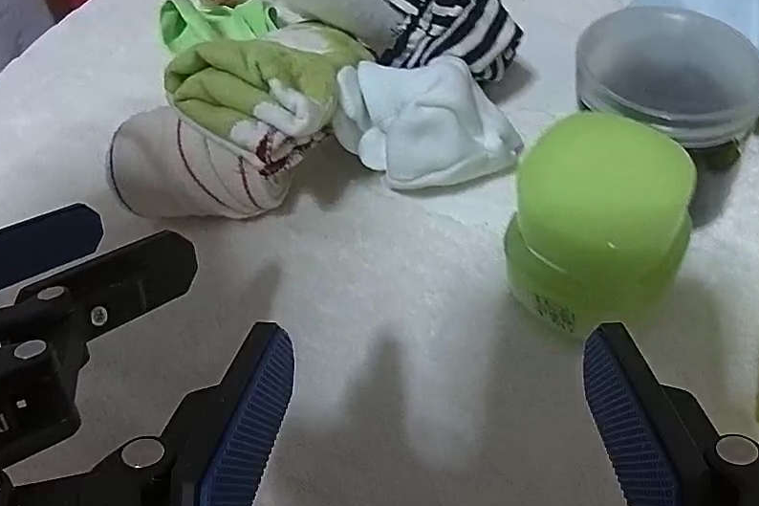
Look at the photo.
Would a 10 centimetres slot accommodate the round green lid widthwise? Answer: Yes.
